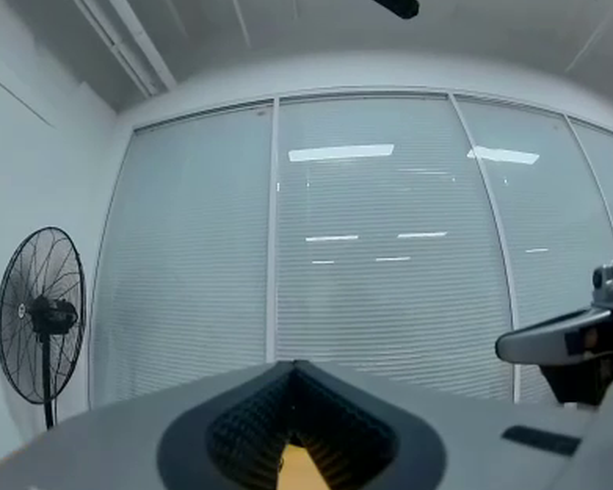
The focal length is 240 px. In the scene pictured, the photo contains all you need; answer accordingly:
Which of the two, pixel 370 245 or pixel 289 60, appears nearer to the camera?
pixel 370 245

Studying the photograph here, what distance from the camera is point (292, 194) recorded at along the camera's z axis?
1.072 metres

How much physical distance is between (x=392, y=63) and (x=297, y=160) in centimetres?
96.2

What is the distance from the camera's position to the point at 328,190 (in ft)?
3.482

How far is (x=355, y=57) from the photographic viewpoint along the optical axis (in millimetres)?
1298

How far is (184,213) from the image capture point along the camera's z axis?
43.26 inches

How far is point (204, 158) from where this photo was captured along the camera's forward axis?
1.185 meters

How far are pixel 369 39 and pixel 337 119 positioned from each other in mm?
852

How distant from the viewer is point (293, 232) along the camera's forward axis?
1.021 metres

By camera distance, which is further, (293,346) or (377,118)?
(377,118)

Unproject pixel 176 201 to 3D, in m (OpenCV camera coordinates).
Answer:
(-0.677, -0.234, 1.125)

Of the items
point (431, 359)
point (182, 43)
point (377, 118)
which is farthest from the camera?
point (182, 43)

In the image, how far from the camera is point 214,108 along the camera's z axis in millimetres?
1248

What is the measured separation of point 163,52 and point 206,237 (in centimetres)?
171.7

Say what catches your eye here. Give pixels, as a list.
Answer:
- standing fan (41,318)

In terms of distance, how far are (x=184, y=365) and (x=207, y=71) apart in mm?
1865

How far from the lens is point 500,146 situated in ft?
3.423

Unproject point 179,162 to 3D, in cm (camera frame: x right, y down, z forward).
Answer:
(-71.3, -47.6, 119.6)
